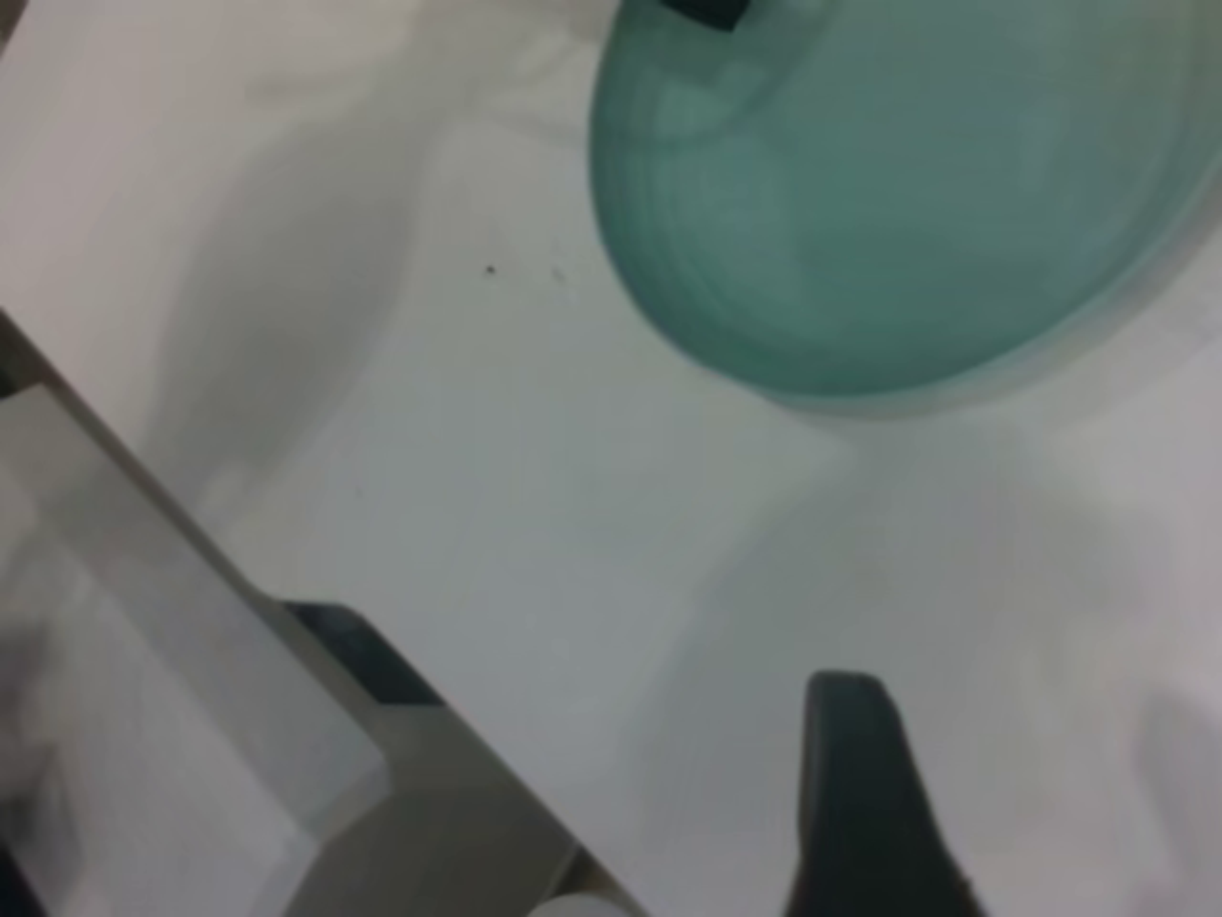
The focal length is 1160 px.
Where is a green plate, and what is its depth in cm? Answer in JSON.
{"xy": [860, 195], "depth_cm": 35.2}
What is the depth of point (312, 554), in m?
0.457
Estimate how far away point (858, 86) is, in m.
0.359
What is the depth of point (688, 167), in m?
0.385
